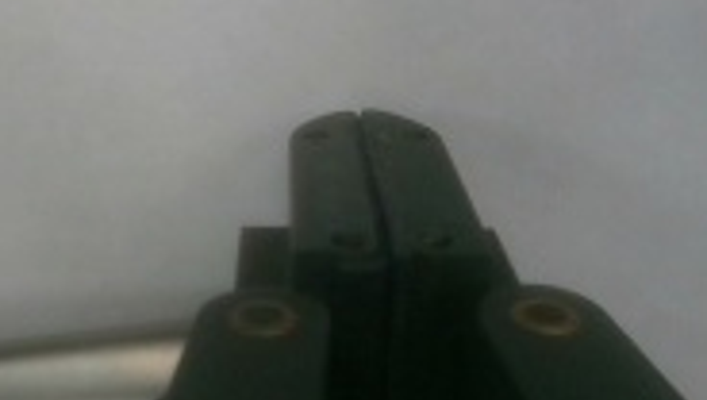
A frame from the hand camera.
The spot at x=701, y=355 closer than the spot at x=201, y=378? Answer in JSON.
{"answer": false}
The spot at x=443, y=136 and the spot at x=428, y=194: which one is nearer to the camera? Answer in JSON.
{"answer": "spot at x=428, y=194"}
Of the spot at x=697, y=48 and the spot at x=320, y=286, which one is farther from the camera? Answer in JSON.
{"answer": "spot at x=697, y=48"}
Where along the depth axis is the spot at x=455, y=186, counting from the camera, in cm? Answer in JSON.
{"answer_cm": 8.4}
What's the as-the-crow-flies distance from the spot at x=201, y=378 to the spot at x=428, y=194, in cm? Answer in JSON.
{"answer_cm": 3.1}
